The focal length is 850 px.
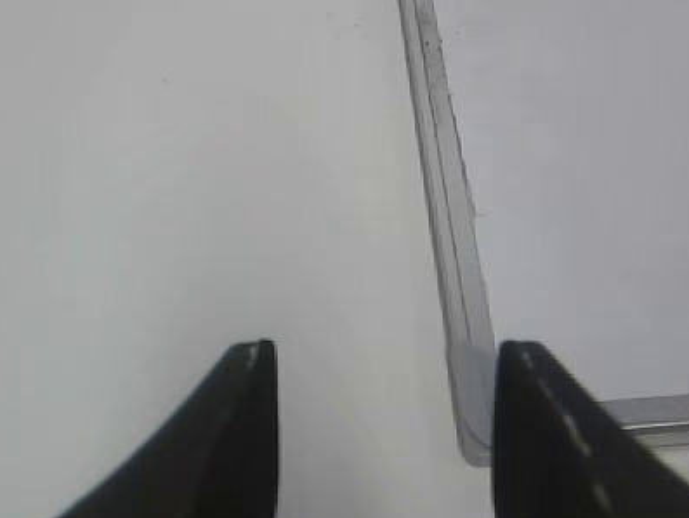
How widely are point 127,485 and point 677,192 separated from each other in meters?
0.369

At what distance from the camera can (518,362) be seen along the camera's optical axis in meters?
0.111

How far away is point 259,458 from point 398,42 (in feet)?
1.296

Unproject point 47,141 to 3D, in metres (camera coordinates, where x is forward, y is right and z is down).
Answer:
(0.451, -0.157, -0.062)

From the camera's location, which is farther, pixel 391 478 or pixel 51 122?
pixel 51 122

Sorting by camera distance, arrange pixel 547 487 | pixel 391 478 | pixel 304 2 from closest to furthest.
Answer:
pixel 547 487 → pixel 391 478 → pixel 304 2

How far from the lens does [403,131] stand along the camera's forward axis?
438mm

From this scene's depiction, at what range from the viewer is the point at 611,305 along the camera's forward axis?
37.4 cm

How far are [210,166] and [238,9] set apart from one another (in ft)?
0.392

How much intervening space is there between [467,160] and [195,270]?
0.143m

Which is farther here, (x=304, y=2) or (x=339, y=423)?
(x=304, y=2)

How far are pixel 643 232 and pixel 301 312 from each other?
16.1 centimetres

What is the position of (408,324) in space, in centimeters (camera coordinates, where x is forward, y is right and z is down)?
(37.8, 2.8, 2.8)

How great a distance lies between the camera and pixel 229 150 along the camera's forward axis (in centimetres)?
43.9

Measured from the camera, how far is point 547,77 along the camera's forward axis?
0.449 metres

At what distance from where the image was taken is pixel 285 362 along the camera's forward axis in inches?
14.68

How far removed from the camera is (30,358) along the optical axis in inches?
15.05

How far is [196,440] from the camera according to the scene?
0.305 ft

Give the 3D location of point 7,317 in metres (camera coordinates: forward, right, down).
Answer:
(0.394, -0.152, 0.026)

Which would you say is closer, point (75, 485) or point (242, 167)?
point (75, 485)

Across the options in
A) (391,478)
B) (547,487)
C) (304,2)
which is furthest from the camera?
(304,2)

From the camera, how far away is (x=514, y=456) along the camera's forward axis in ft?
0.351

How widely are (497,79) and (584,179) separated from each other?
0.255 feet
